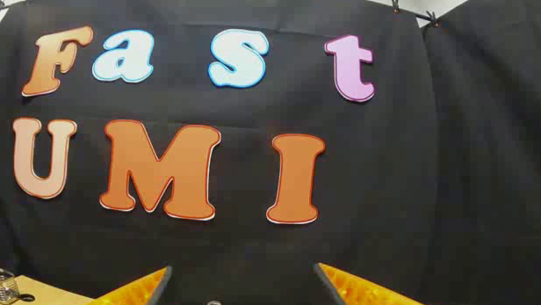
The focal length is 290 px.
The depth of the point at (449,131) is 0.913 m.
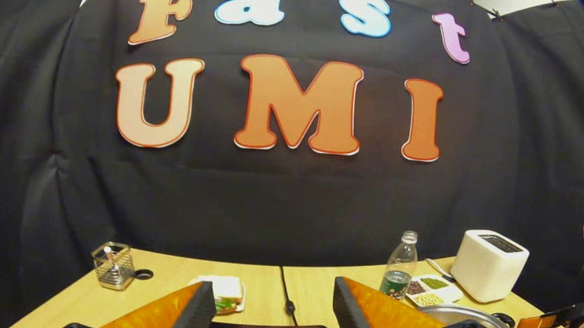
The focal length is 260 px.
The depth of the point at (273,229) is 0.726 m.
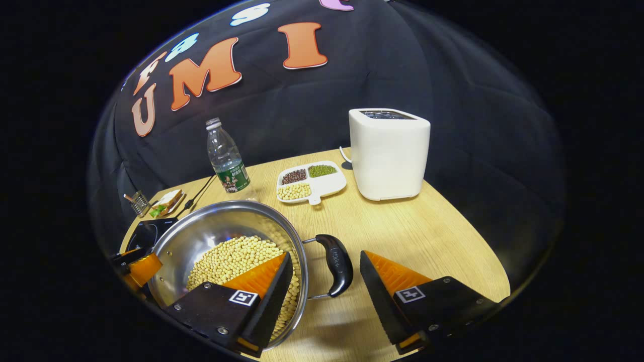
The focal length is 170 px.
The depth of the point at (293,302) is 0.124 m.
